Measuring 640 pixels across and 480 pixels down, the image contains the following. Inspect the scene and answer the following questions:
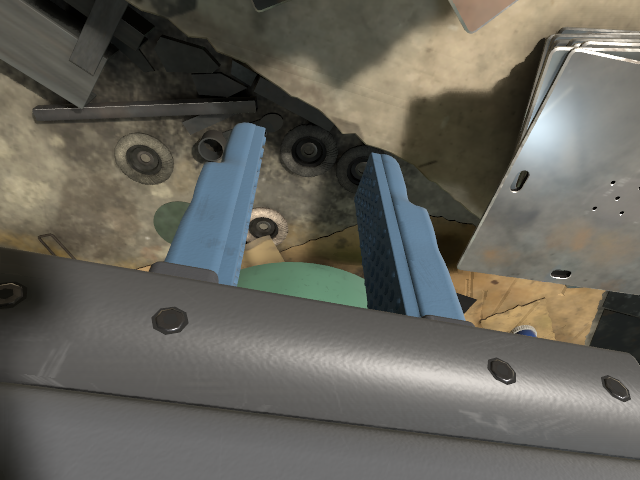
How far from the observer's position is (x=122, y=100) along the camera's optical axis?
2.179 feet

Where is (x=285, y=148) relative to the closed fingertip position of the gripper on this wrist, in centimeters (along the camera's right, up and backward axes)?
(-5.4, 12.4, -55.6)

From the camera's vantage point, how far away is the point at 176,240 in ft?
0.294

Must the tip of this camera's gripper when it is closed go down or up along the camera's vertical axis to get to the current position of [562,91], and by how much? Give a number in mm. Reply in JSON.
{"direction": "up", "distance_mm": 102}

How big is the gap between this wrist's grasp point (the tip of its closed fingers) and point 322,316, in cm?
9.2

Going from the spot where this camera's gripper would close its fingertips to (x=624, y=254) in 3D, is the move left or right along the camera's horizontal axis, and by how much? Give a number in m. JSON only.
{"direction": "right", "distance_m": 0.349}

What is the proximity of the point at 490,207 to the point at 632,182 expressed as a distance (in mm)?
138

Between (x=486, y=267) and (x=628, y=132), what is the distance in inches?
7.49

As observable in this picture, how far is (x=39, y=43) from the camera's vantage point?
1.853 ft

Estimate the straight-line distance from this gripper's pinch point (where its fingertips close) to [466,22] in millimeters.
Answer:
257

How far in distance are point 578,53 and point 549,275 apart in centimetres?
25.7

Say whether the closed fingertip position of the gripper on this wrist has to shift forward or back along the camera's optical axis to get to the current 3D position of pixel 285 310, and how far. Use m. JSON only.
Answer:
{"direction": "back", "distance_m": 0.085}

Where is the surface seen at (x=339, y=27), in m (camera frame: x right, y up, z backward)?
(0.021, 0.229, -0.463)

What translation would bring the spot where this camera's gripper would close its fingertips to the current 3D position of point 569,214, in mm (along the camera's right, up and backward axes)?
(266, 0, -302)

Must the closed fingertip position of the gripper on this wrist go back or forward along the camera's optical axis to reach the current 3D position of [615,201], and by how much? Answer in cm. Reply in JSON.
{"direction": "forward", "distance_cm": 29.2}

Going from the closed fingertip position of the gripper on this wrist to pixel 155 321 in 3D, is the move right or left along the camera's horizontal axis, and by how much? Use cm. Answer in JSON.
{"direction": "left", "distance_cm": 2.0}

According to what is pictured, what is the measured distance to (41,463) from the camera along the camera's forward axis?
42 mm

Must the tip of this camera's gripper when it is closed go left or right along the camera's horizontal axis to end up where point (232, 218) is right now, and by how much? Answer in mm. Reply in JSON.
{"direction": "left", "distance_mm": 18}

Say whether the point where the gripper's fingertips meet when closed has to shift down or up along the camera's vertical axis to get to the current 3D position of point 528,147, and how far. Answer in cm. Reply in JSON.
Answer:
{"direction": "up", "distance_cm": 6.1}

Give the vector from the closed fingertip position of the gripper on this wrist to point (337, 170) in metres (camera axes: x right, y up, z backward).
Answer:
(0.032, 0.092, -0.583)
